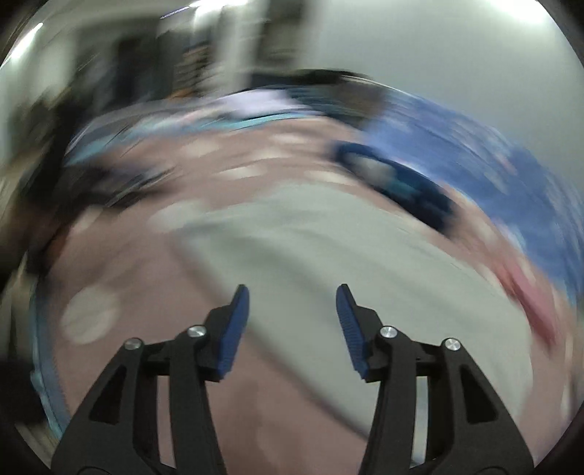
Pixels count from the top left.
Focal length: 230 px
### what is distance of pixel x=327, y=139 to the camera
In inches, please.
29.9 in.

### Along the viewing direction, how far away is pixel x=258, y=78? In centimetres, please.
264.9 cm.

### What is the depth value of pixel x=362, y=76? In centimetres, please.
115.9 cm.

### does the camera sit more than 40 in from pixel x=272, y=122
Nope.

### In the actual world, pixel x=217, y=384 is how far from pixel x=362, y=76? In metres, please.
1.598 m.

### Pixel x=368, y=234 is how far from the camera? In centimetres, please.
31.3 cm.

